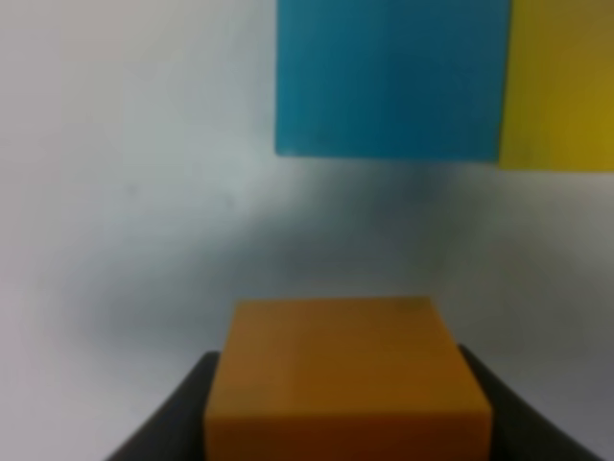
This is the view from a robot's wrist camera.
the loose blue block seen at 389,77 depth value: 0.10 m
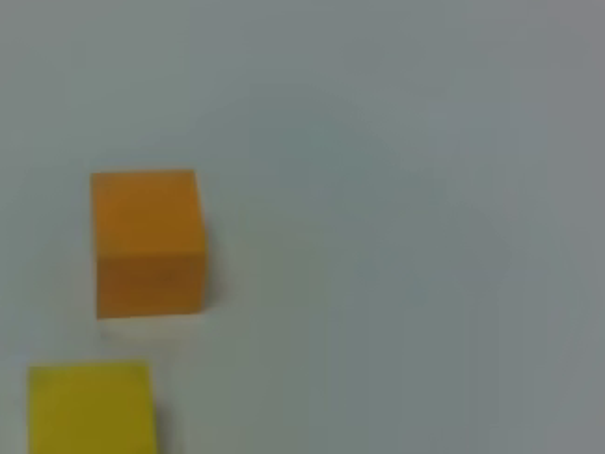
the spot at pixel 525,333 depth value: 0.46 m
